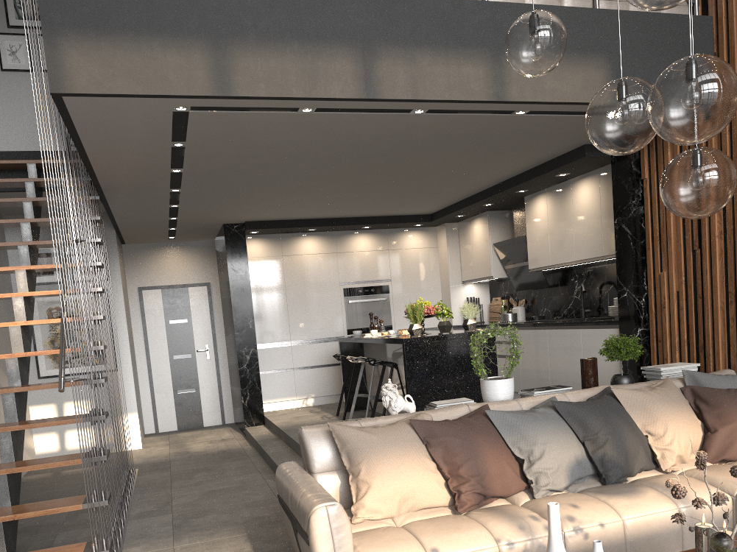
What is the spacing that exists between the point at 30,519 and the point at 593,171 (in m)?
5.75

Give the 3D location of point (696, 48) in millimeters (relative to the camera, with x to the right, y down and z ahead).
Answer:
(2280, -1555, 4793)

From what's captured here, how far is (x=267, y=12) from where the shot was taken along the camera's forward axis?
388cm

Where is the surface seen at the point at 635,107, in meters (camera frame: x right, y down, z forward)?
(0.83, -0.51, 2.11)

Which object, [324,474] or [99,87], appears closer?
[324,474]

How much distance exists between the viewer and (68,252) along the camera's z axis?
4.04 m

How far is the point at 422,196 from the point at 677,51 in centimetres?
316

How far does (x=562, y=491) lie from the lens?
3.22 meters

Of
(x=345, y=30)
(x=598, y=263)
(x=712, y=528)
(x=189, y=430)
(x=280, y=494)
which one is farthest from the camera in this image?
(x=189, y=430)

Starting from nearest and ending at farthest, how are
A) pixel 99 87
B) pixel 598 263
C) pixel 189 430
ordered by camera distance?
pixel 99 87, pixel 598 263, pixel 189 430

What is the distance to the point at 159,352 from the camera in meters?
9.00

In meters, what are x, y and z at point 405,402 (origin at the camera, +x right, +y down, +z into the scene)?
(0.22, 0.76, 3.83)

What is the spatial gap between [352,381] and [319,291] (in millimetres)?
1941

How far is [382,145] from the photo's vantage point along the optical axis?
5099mm

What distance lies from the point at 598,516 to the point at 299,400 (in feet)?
19.7

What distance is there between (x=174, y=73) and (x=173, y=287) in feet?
19.1

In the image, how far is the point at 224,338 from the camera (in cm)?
930

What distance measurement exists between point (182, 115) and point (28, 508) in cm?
247

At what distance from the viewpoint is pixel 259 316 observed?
842 centimetres

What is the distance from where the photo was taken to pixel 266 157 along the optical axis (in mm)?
5158

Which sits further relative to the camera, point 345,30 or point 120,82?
point 345,30

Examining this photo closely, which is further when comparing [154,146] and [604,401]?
[154,146]

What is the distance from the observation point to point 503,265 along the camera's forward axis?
27.0 feet
